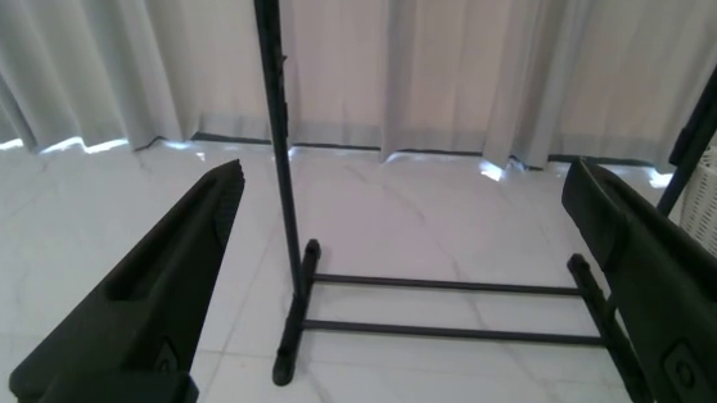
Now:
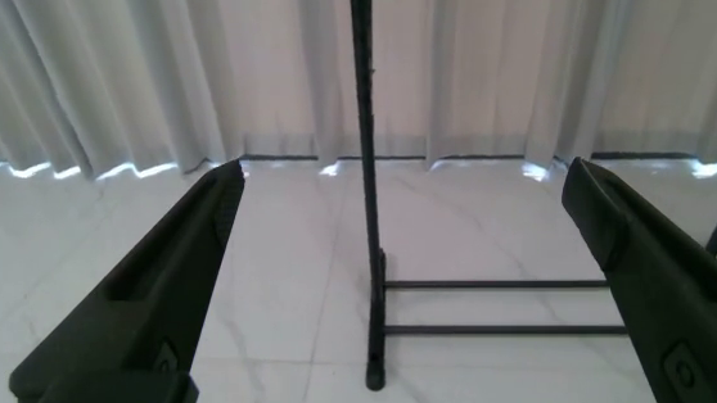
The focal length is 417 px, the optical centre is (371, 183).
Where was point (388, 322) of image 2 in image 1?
[309, 317]
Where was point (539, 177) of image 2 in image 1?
[495, 176]
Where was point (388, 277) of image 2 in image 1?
[319, 270]
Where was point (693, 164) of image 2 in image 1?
[650, 173]
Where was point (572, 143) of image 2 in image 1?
[529, 143]
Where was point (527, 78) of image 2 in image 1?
[487, 75]
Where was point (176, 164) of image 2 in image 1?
[127, 141]
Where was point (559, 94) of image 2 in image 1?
[517, 93]
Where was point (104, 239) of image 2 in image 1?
[38, 214]
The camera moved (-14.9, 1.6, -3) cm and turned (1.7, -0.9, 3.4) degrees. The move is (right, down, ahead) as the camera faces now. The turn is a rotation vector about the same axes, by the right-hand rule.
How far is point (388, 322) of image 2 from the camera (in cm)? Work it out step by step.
In image 1: (309, 317)
Lens distortion: small
With the camera's turn undone = (309, 317) rotated by (-1.7, 0.9, -3.4) degrees = (324, 334)
Parallax in x = 324 - 388 = -64 px
Pixels from centre = 324 - 371 = -47 px
Depth = (focal length * move right - pixels from centre * move ahead) / parallax = (417 * (-14.9) - (-47) * (-3)) / (-64) = (-6213.3 - 141) / (-64) = -6354.3 / (-64) = 99.3 cm
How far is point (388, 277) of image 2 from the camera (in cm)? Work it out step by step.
In image 1: (319, 270)
Lens distortion: small
With the camera's turn undone = (319, 270) rotated by (-1.7, 0.9, -3.4) degrees = (331, 286)
Parallax in x = 331 - 388 = -57 px
Pixels from centre = 331 - 371 = -40 px
Depth = (focal length * move right - pixels from centre * move ahead) / parallax = (417 * (-14.9) - (-40) * (-3)) / (-57) = (-6213.3 - 120) / (-57) = -6333.3 / (-57) = 111.1 cm
